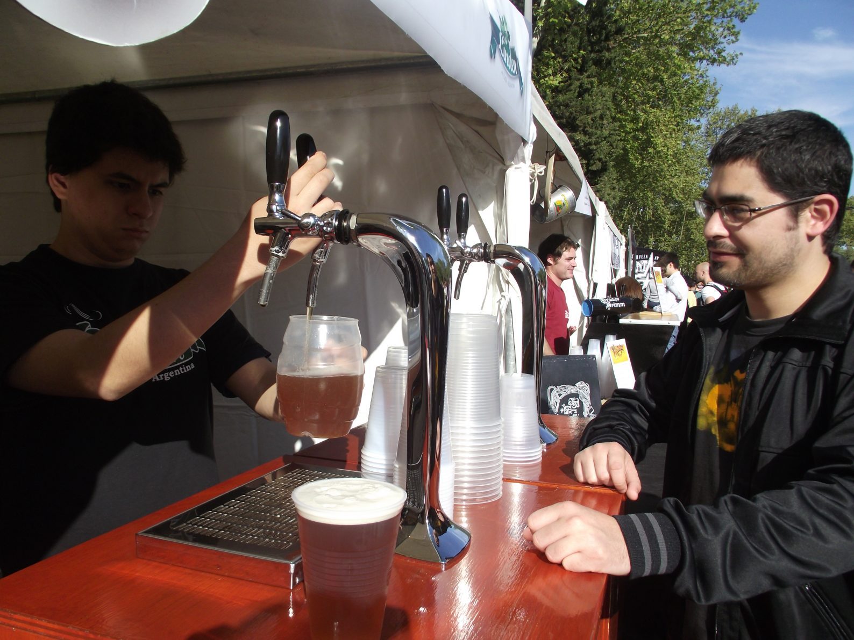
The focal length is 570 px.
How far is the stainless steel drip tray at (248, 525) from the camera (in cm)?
88.5
